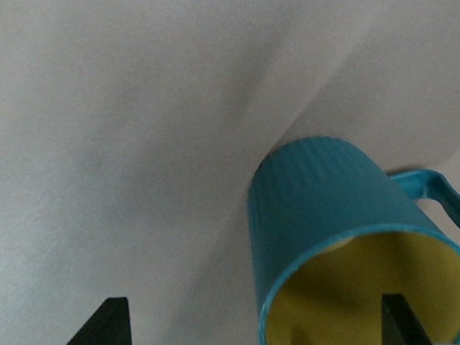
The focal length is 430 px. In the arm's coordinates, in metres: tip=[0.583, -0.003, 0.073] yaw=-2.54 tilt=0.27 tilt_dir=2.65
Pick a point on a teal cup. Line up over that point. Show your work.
Teal cup: pixel (343, 237)
Spot straight below the gripper: (257, 300)
Error right in the image: about 0.030 m
Error up in the image: about 0.030 m
Image right, in the arm's axes = (cos(yaw), sin(yaw)) = (cos(-2.54), sin(-2.54)) = (-0.824, -0.566)
Image up, in the arm's axes = (-sin(yaw), cos(yaw)) = (0.566, -0.824)
Move = error right * image right + error up * image up = 0.030 * (-0.824, -0.566) + 0.030 * (0.566, -0.824) = (-0.008, -0.042) m
Goal = tip + move = (0.583, -0.003) + (-0.008, -0.042) = (0.575, -0.045) m
Distance to move = sqrt((-0.008)^2 + (-0.042)^2) = 0.043 m
Lined up before moving (within 0.02 m)? 0.043 >= 0.02, so no
